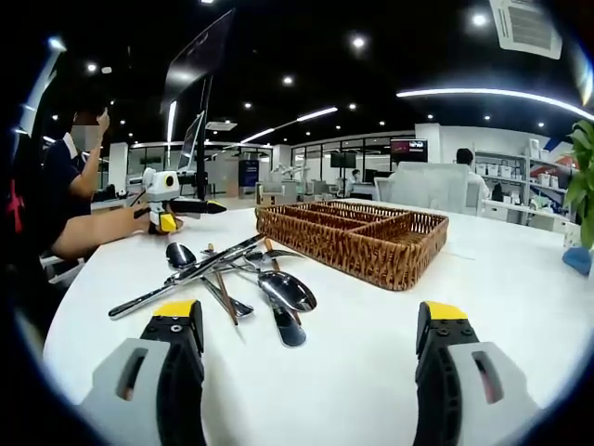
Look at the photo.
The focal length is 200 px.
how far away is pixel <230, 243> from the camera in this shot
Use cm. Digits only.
36.3

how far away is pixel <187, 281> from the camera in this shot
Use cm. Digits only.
18.5

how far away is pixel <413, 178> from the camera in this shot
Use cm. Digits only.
99.8

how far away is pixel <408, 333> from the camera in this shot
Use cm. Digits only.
13.2

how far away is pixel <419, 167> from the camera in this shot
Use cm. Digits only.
97.6

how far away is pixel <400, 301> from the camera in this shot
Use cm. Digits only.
18.3

